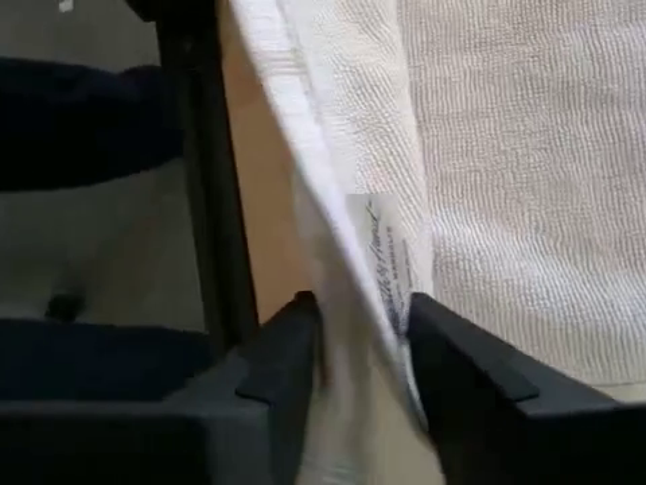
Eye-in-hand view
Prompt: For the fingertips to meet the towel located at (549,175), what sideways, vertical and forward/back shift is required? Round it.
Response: 0.06 m right, 0.03 m up and 0.05 m forward in the gripper frame.

